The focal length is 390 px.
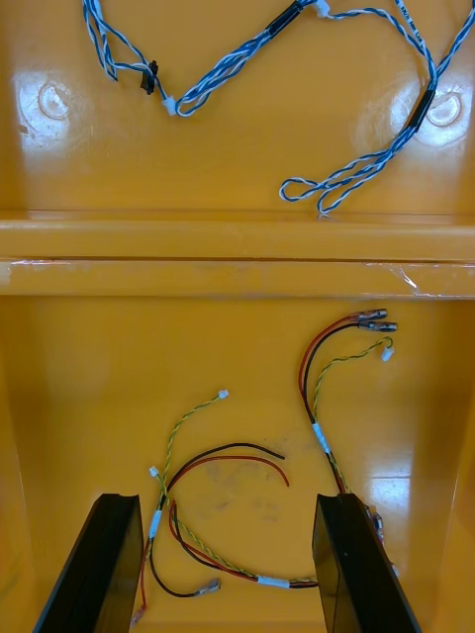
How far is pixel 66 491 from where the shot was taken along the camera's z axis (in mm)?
266

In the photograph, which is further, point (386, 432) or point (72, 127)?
point (386, 432)

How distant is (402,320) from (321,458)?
4.13 inches

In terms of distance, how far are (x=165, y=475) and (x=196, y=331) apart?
0.10m

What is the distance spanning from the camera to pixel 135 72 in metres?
0.20

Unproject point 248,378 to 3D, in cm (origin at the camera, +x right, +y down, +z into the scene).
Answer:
(1.2, 3.9, 24.6)

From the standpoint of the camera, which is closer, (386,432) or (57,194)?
(57,194)

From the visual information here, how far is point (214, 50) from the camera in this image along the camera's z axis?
198mm

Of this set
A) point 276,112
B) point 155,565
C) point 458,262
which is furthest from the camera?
point 155,565

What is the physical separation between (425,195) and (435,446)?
163 mm

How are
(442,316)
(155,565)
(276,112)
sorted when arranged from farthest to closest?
1. (155,565)
2. (442,316)
3. (276,112)

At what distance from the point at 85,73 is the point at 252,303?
152 millimetres

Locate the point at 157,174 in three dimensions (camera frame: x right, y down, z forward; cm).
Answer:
(-3.9, -7.8, 21.4)

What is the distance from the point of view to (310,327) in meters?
0.24

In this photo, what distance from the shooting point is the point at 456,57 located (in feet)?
0.66

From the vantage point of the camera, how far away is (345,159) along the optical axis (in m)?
0.21

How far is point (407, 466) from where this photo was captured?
0.26 metres

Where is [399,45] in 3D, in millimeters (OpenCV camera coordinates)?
(88, -140, 199)

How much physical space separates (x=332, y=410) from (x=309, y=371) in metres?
0.03

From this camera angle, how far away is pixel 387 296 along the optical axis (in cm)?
16.8

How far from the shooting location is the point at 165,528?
0.895 ft

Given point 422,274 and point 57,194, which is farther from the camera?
point 57,194
